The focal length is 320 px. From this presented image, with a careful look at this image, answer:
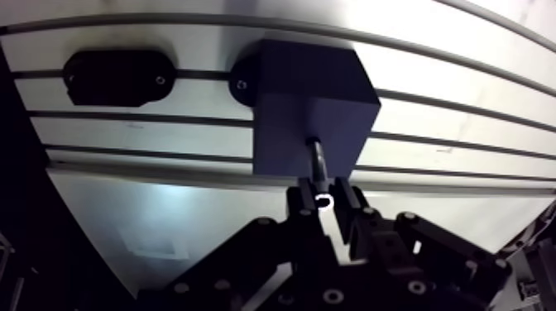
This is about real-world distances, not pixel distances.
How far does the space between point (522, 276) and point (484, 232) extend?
291.8 cm

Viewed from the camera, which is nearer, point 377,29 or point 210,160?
point 377,29

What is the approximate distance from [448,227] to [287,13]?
40.9 cm

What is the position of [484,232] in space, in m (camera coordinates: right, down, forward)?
(0.387, 0.130, 0.455)

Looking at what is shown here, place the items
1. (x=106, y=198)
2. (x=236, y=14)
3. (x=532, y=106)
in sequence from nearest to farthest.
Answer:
1. (x=236, y=14)
2. (x=532, y=106)
3. (x=106, y=198)

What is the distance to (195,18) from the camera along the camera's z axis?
8.54 inches

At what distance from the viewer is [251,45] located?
232 mm

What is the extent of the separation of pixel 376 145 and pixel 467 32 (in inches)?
5.86

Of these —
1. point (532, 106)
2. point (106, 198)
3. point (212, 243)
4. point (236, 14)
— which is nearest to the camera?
point (236, 14)

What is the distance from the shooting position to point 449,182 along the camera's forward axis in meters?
0.36

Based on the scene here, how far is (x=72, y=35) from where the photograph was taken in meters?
0.21

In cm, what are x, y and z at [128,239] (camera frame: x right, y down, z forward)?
(-20.5, 12.1, 43.3)

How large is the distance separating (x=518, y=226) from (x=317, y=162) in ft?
1.76

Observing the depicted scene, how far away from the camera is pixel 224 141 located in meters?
0.31

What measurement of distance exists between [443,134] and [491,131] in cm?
6.8

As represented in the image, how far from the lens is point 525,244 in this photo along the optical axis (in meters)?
0.48

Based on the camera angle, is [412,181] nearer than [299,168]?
No

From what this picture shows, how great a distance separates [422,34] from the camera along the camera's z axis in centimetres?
21.8

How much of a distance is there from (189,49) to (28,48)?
0.15m

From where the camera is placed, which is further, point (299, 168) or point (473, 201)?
point (473, 201)

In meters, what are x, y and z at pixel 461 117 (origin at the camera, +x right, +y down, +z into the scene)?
(0.203, -0.043, 0.283)

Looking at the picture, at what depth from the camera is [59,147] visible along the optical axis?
31.0 centimetres

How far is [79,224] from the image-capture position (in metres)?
0.40
